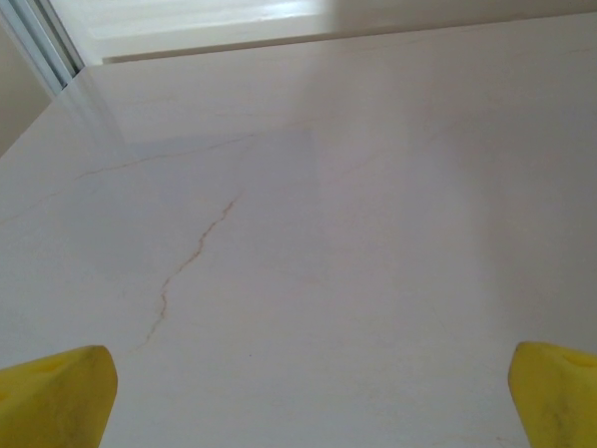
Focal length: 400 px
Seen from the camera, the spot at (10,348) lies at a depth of 19.6 cm.
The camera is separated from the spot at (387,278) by 19.2 cm.
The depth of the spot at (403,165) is 24.6 cm.
